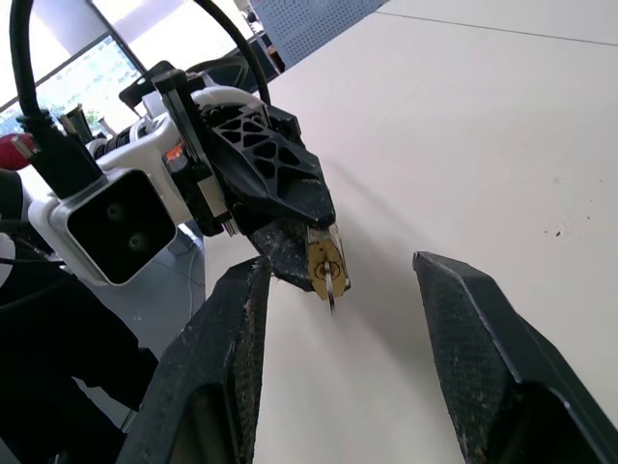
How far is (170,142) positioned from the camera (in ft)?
0.520

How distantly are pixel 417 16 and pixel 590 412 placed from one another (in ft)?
1.881

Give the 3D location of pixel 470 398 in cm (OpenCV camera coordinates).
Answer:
(3.0, 3.0, 6.9)

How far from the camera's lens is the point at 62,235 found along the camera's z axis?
0.453 feet

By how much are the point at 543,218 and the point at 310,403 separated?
16.1cm

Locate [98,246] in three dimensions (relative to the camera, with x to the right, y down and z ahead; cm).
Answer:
(-8.0, 0.5, 14.7)

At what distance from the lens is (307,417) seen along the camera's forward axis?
0.651ft

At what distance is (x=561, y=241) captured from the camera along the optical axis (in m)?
0.193

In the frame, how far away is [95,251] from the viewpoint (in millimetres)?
146

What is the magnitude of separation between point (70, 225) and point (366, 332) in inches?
6.14

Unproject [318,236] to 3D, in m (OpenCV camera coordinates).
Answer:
(0.004, 0.001, 0.125)

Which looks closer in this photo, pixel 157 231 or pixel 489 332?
pixel 489 332

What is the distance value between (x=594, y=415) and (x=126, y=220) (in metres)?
0.152

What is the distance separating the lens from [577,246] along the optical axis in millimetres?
186

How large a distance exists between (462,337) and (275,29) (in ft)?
3.668

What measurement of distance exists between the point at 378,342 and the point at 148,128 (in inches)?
6.18

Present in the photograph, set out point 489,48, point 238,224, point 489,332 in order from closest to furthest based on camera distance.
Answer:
point 489,332 < point 238,224 < point 489,48

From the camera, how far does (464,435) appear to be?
0.234 ft

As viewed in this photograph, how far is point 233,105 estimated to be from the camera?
0.537 ft

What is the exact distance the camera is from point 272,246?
0.583 ft

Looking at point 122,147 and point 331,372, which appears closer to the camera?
point 122,147

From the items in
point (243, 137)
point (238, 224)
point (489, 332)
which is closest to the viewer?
point (489, 332)
